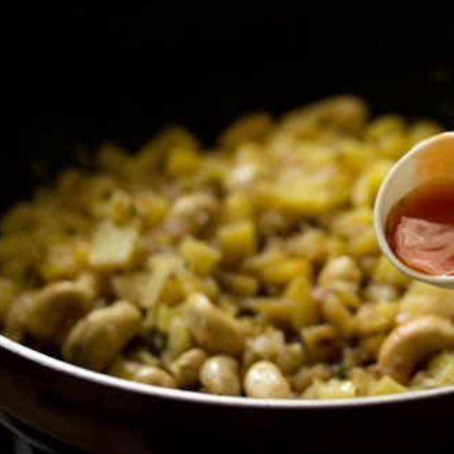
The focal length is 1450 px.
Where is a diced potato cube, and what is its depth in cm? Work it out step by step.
Pixel: (113, 246)
Edge pixels: (91, 266), (136, 224)
Size in pixels = sqrt((136 - 91)^2 + (266 - 224)^2) = 62 px
True size: about 1.7 cm
Depth = focal length * true size / size in pixels = 1450 * 1.7 / 62 = 39.8 cm
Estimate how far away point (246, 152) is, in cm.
43.4
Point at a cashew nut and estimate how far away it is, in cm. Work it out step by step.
Pixel: (102, 335)
Edge pixels: (67, 361), (137, 308)
Size in pixels = sqrt((137 - 67)^2 + (361 - 308)^2) = 88 px
True size: about 2.2 cm
Depth = focal length * true size / size in pixels = 1450 * 2.2 / 88 = 36.3 cm
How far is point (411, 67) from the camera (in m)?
0.455
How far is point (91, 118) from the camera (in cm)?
43.7
